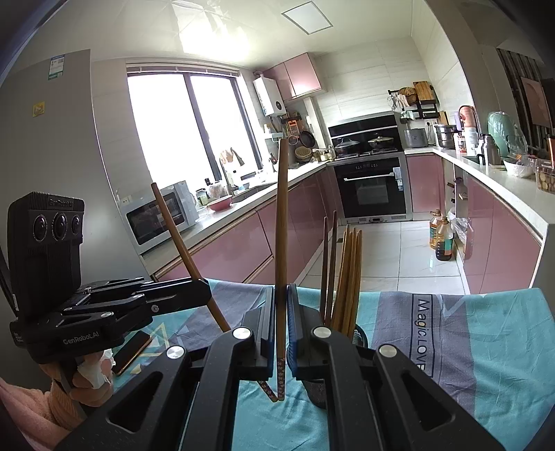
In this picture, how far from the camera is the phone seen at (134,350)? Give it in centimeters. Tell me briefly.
The estimated depth of the phone seen at (134,350) from the camera is 37.1 cm.
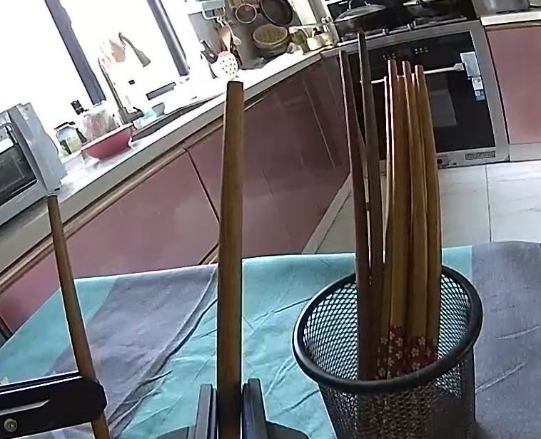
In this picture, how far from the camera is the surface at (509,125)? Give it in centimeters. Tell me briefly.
The estimated depth of the surface at (509,125) from the camera is 201.8 cm.
